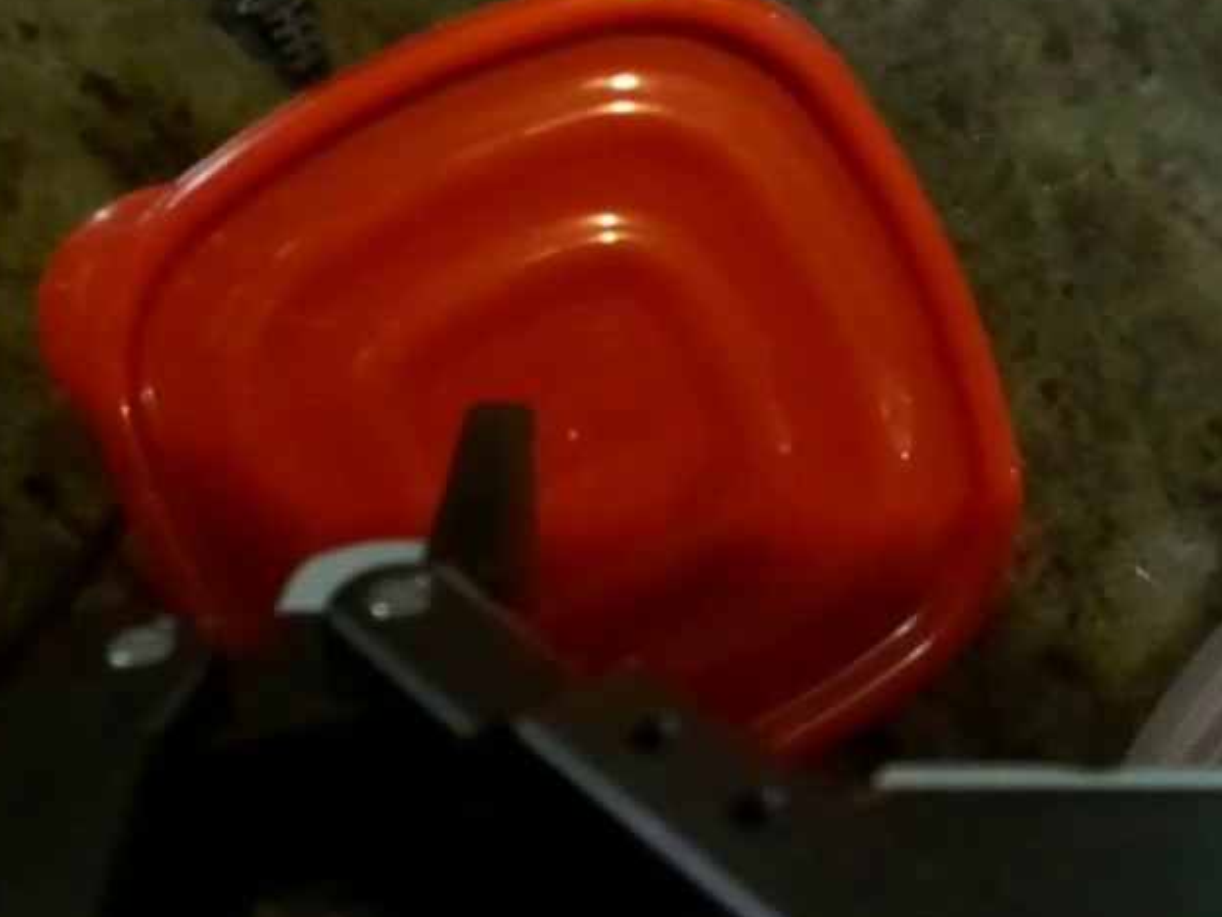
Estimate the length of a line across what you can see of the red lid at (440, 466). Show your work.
Actual size ≈ 15.9 cm
Edges: (156, 589), (949, 248)
Size in pixels = √((949 − 156)² + (589 − 248)²) = 863 px
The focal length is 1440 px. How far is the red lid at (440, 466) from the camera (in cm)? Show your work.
Distance from the camera = focal length × actual size ÷ size in pixels = 1440 × 15.9 ÷ 863 = 26.5 cm
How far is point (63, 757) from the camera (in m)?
0.10
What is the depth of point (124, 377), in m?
0.25
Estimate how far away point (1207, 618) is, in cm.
29.9
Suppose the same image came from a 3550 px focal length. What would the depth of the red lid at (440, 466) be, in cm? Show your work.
Distance from the camera = focal length × actual size ÷ size in pixels = 3550 × 15.9 ÷ 863 = 65.4 cm
